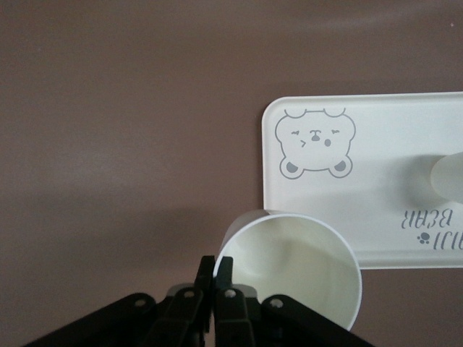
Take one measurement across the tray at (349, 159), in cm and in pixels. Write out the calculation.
Physical size ≈ 22.1 cm
Opposite edges: (362, 95), (365, 268)
Apparent size = √((365 - 362)² + (268 - 95)²) = 173 px
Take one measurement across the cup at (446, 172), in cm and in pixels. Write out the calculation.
Physical size ≈ 5.2 cm
Opposite edges: (446, 156), (446, 199)
Apparent size = 199 - 156 = 43 px
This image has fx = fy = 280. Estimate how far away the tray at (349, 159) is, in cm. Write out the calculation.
Depth = focal length × physical size / apparent size = 280 × 22.1 / 173 = 35.8 cm
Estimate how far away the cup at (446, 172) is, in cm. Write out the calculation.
Depth = focal length × physical size / apparent size = 280 × 5.2 / 43 = 33.9 cm
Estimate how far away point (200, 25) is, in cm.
36.3
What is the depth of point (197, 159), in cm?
36.8
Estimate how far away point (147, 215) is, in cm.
37.2
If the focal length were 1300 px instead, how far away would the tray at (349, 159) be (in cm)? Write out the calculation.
Depth = focal length × physical size / apparent size = 1300 × 22.1 / 173 = 166.1 cm
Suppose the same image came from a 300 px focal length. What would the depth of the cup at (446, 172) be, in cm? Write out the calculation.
Depth = focal length × physical size / apparent size = 300 × 5.2 / 43 = 36.3 cm
